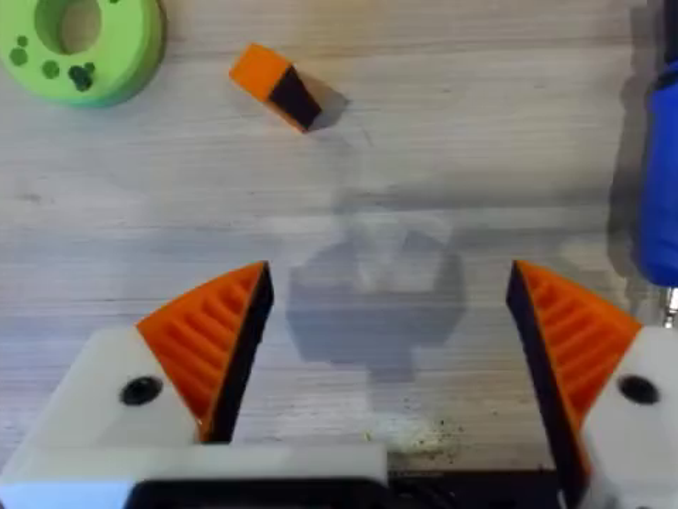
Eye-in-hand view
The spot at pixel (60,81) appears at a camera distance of 29.5 cm.
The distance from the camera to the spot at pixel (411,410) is 30.8 cm.
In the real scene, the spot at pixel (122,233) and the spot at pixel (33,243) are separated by 5.5 cm, point to point.
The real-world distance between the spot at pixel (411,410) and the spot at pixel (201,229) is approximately 16.5 cm.
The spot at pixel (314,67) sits 29.8 cm from the camera.
